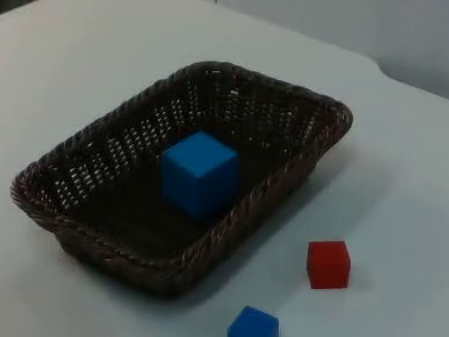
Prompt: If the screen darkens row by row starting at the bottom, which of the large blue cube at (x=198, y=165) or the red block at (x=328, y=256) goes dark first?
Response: the red block

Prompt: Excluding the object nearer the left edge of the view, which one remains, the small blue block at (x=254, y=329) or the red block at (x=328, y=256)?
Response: the red block

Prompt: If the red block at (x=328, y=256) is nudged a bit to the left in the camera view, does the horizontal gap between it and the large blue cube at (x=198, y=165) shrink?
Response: yes

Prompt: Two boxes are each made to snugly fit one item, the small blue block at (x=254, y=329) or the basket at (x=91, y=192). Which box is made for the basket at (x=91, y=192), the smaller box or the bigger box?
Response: the bigger box

